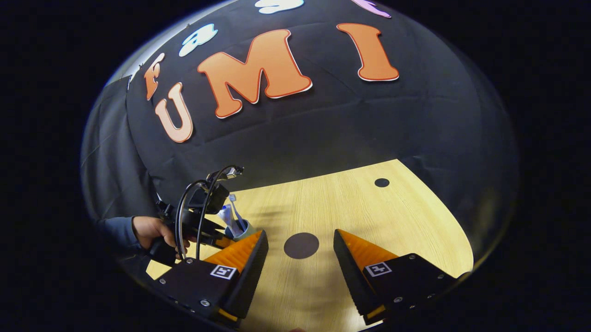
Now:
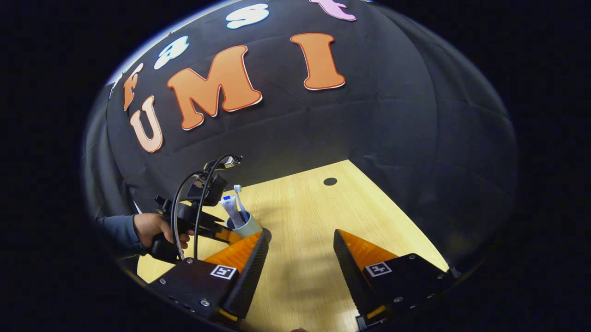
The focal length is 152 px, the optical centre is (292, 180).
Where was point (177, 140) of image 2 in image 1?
[211, 129]
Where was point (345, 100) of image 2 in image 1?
[399, 95]
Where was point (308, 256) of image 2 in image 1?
hidden
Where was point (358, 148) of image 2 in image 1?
[407, 148]
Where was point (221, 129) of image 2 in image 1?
[262, 118]
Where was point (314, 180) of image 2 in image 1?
[363, 180]
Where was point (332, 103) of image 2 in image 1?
[386, 96]
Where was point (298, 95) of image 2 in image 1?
[351, 84]
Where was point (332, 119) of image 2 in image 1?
[386, 113]
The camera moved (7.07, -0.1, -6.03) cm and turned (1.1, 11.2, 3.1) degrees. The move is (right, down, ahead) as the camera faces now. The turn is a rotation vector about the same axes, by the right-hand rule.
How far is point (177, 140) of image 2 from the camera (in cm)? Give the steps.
In image 1: (211, 129)
Lens distortion: too large to triangulate
Depth ≈ 50.5 cm
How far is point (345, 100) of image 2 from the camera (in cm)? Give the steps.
In image 1: (399, 95)
Lens distortion: too large to triangulate
Depth ≈ 46.7 cm
